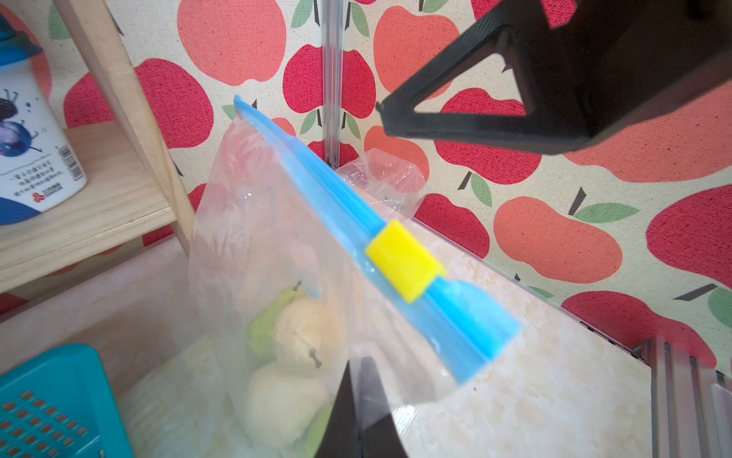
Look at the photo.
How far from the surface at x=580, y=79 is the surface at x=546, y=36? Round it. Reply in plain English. The Euclidean distance from the surface at x=546, y=36 to the surface at x=580, y=79 measures 2 cm.
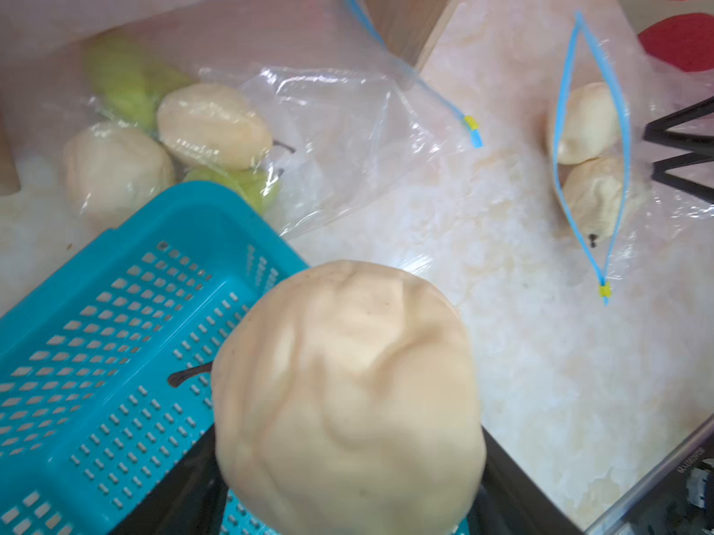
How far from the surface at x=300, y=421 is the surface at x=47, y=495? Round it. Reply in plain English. The Euclidean distance from the surface at x=47, y=495 to the surface at x=300, y=421 measures 28 cm.
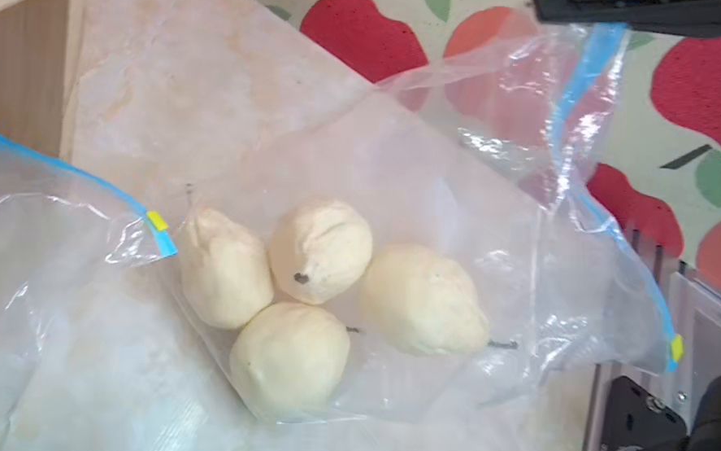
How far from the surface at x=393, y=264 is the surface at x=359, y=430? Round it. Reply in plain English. The Euclidean distance from the surface at x=359, y=430 to the surface at x=393, y=264 measures 14 cm.
